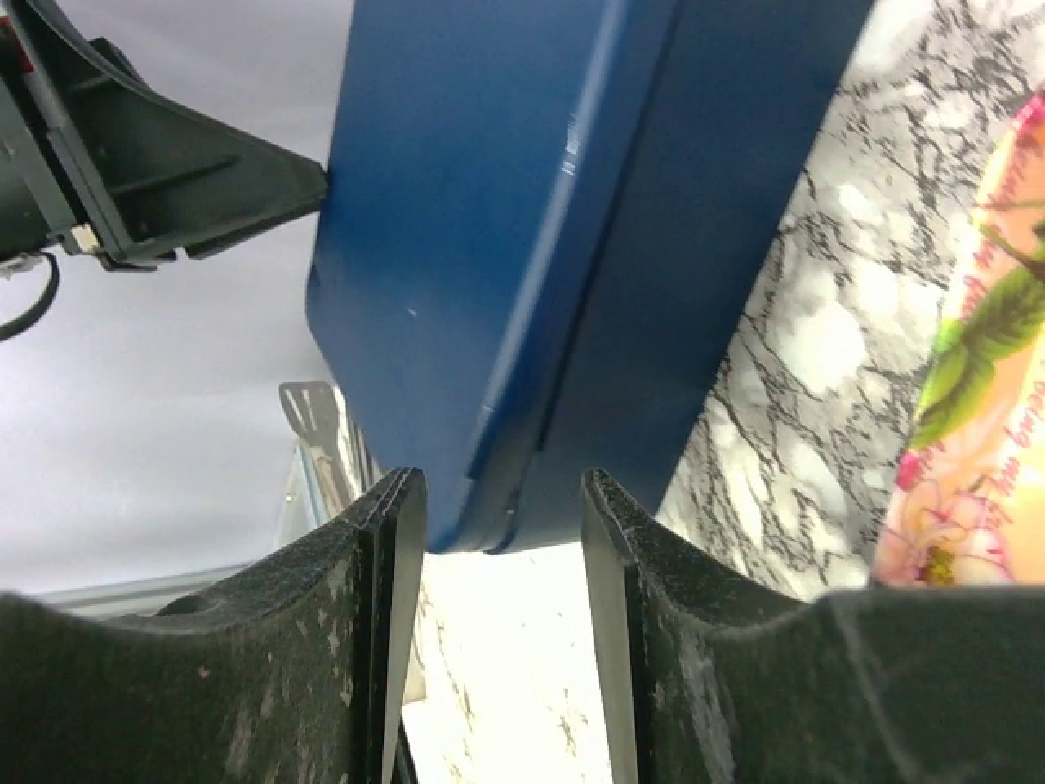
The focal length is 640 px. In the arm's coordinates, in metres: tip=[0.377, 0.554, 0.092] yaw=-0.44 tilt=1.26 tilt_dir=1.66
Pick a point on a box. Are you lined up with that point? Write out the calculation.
Box: pixel (539, 213)
Spot straight below the gripper: (710, 473)
Offset right in the image ≈ 0.019 m (as if seen from straight overhead; perspective puts the point's pixel left of the landing spot)
Offset up in the image ≈ 0.058 m
Image right, in the arm's axes = (cos(yaw), sin(yaw)) = (cos(-0.44), sin(-0.44)) = (0.905, -0.426)
Image up, in the arm's axes = (-sin(yaw), cos(yaw)) = (0.426, 0.905)
Move = offset right × image right + offset up × image up = 0.019 × (0.905, -0.426) + 0.058 × (0.426, 0.905) = (0.042, 0.044) m
New position = tip + move = (0.377, 0.554) + (0.042, 0.044) = (0.419, 0.598) m
Distance to move = √(0.042² + 0.044²) = 0.061 m
Lined up (within 0.02 m)? 0.061 ≥ 0.02, so no
